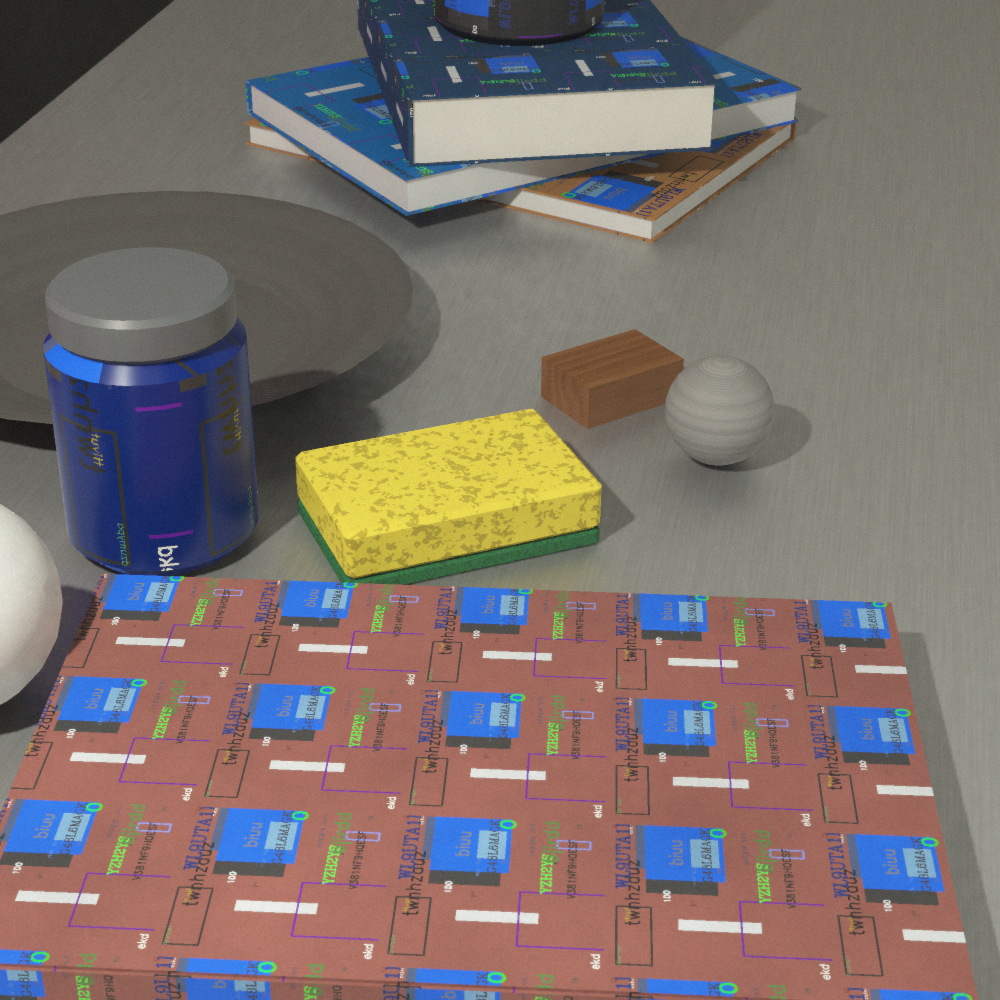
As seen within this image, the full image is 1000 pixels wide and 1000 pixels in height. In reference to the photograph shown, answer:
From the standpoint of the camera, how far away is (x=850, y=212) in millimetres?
901

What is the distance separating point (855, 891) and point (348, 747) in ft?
0.467

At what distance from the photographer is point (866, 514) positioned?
66.6 cm

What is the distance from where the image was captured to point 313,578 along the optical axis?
0.628 m

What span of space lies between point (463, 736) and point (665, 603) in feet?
0.296

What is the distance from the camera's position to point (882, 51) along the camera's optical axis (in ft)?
3.642

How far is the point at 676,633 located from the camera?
1.869ft

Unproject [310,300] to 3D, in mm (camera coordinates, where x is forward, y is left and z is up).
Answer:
(796, 80, 84)

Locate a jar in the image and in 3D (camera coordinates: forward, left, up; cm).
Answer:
(151,410), at (59.0, 10.9, 2.8)

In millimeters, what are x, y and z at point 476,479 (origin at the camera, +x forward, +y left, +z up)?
(637, 8, 7)

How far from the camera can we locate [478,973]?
1.474ft

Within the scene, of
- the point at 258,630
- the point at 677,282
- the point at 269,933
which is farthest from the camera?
the point at 677,282

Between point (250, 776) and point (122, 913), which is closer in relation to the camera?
point (122, 913)

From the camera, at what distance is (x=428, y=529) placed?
617 millimetres

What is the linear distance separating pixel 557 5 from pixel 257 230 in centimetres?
19.0

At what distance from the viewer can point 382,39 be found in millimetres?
929

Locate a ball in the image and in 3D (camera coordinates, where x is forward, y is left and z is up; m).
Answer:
(719, 410), at (0.669, -0.078, 0.032)

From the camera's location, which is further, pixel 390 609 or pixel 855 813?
pixel 390 609

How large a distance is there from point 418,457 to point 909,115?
484 millimetres
